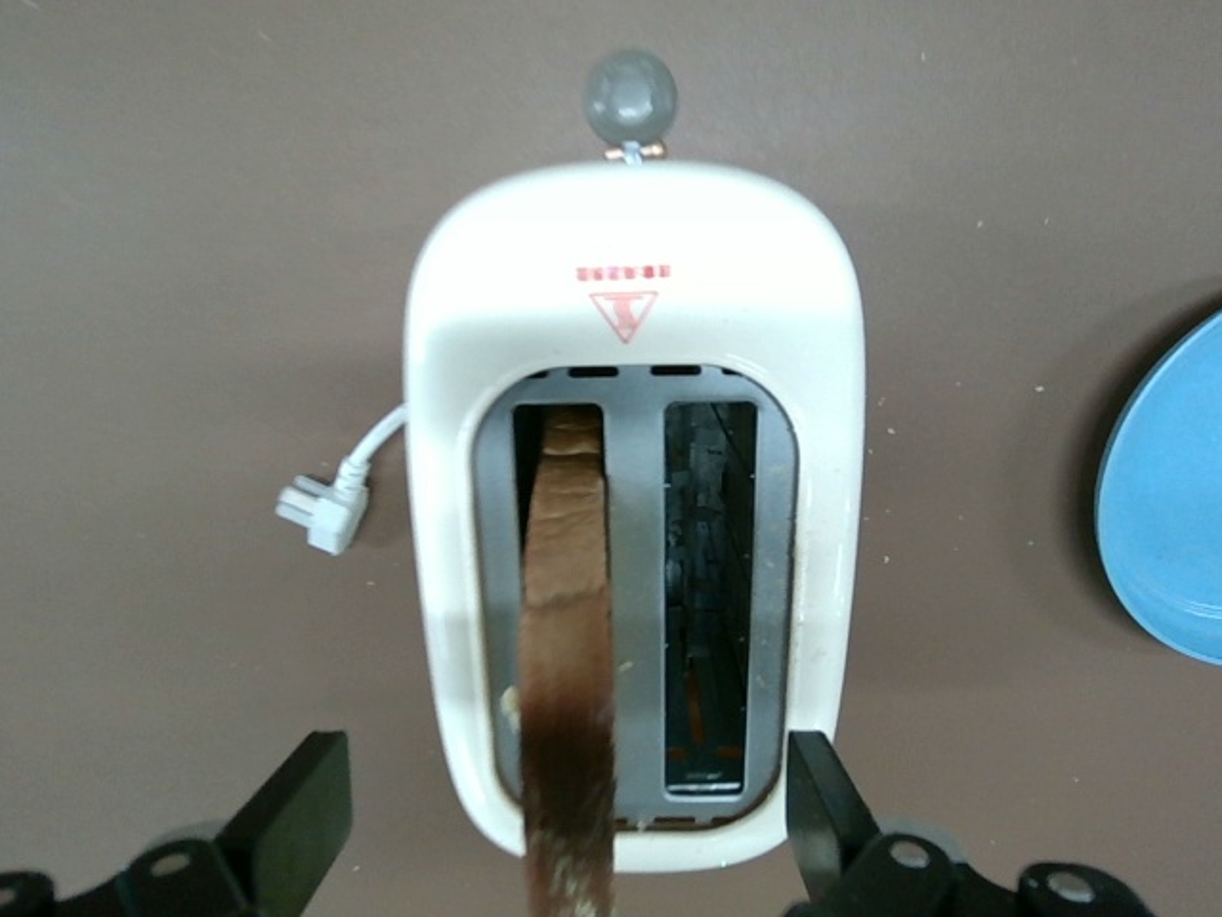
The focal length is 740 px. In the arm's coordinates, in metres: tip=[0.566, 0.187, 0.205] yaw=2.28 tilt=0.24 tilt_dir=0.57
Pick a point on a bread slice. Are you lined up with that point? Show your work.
Bread slice: pixel (569, 671)
Where the gripper would land: (570, 746)
Offset right in the image ≈ 0.002 m
Offset up in the image ≈ 0.026 m
Image right, in the arm's axes = (cos(yaw), sin(yaw)) = (cos(2.28), sin(2.28)) = (-0.651, 0.759)
Image up, in the arm's axes = (-sin(yaw), cos(yaw)) = (-0.759, -0.651)
Move = offset right * image right + offset up * image up = 0.002 * (-0.651, 0.759) + 0.026 * (-0.759, -0.651) = (-0.021, -0.015) m
New position = tip + move = (0.566, 0.187) + (-0.021, -0.015) = (0.545, 0.172) m
Distance to move = sqrt((-0.021)^2 + (-0.015)^2) = 0.026 m
Lined up (within 0.02 m)? 0.026 >= 0.02, so no
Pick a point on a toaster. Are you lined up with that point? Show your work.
Toaster: pixel (638, 289)
Where the gripper would land: (570, 746)
Offset right in the image ≈ 0.015 m
Offset up in the image ≈ 0.095 m
Image right, in the arm's axes = (cos(yaw), sin(yaw)) = (cos(2.28), sin(2.28)) = (-0.651, 0.759)
Image up, in the arm's axes = (-sin(yaw), cos(yaw)) = (-0.759, -0.651)
Move = offset right * image right + offset up * image up = 0.015 * (-0.651, 0.759) + 0.095 * (-0.759, -0.651) = (-0.082, -0.050) m
New position = tip + move = (0.566, 0.187) + (-0.082, -0.050) = (0.484, 0.137) m
Distance to move = sqrt((-0.082)^2 + (-0.050)^2) = 0.096 m
Lined up (within 0.02 m)? 0.096 >= 0.02, so no
